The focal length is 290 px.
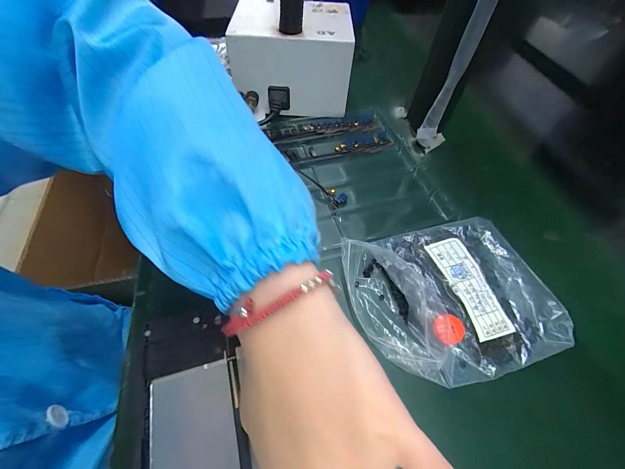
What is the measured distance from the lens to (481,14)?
281 mm

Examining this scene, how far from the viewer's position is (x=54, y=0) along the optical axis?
0.478 ft

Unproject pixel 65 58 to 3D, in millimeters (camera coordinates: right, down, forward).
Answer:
(-118, -84, 139)

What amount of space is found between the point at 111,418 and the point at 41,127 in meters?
0.261

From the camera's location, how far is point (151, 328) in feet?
0.732

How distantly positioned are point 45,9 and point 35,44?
0.059 ft

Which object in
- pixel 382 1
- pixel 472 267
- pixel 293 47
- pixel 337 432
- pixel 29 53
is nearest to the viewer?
pixel 337 432

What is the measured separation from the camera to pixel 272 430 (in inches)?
4.86

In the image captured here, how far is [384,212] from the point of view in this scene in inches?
12.97

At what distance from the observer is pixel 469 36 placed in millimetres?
299

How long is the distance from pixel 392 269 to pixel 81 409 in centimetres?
30.1

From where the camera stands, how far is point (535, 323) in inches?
10.30

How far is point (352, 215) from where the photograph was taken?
32.3cm

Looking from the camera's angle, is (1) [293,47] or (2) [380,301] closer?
(2) [380,301]

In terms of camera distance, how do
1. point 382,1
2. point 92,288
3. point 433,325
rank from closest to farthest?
point 433,325, point 92,288, point 382,1

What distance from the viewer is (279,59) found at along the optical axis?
39.1cm

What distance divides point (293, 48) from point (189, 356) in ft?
1.177

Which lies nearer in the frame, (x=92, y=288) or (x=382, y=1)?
(x=92, y=288)

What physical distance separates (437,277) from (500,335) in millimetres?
68

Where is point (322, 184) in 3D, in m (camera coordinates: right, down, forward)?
(0.012, -0.059, 0.342)

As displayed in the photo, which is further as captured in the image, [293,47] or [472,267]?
[293,47]

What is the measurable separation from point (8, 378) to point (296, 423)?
22.0 cm

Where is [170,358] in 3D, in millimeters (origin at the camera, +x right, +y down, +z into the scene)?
(-103, 91, 212)
